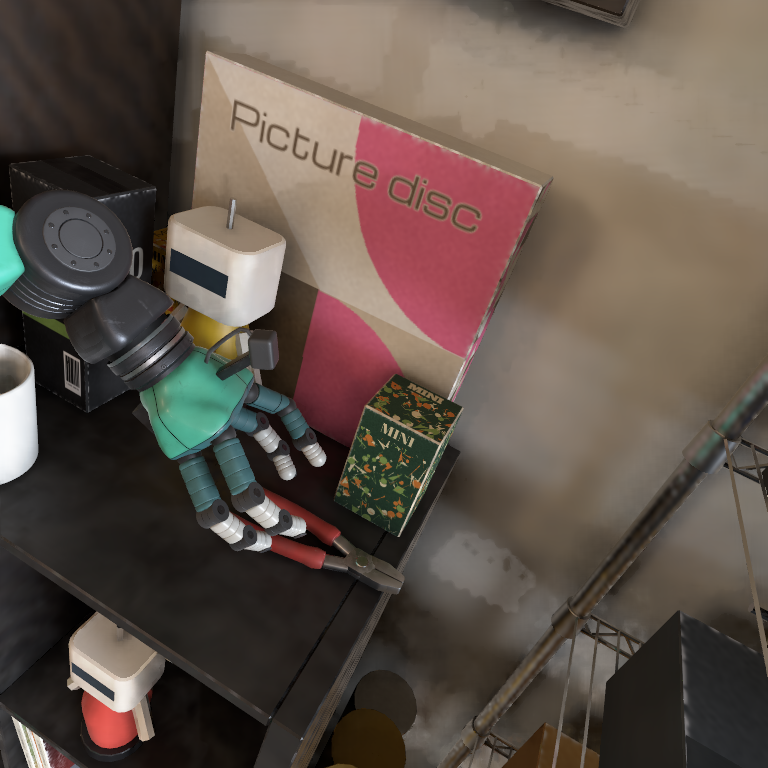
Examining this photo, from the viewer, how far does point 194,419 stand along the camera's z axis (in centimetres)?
40.2

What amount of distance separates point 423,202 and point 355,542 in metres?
0.312

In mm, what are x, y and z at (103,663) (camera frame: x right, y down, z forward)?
(-260, 259, 519)

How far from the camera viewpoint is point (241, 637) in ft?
1.386

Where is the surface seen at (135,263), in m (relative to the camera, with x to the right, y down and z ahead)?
(-0.232, -0.112, 0.522)

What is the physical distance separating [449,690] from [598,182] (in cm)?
80.1

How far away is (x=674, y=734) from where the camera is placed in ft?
1.438

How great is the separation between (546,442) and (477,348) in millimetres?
157

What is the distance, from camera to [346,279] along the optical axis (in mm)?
535

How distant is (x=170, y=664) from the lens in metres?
0.713

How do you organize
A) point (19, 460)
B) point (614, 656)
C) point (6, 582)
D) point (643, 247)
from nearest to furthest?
1. point (19, 460)
2. point (643, 247)
3. point (6, 582)
4. point (614, 656)

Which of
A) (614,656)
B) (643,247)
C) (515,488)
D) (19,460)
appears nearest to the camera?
(19,460)

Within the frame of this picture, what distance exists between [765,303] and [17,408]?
63.7 centimetres

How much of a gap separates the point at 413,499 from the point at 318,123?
34.1 cm

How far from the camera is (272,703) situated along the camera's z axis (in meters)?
0.391

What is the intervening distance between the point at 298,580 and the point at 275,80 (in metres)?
0.427

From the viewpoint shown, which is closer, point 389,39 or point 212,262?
point 212,262

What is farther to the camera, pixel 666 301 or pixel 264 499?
pixel 666 301

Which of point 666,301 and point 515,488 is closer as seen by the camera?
point 666,301

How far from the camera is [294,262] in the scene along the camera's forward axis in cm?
55.0

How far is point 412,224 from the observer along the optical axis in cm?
48.5

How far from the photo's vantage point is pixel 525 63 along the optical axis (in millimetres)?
495

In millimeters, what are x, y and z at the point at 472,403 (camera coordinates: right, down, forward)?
(105, 23, 665)
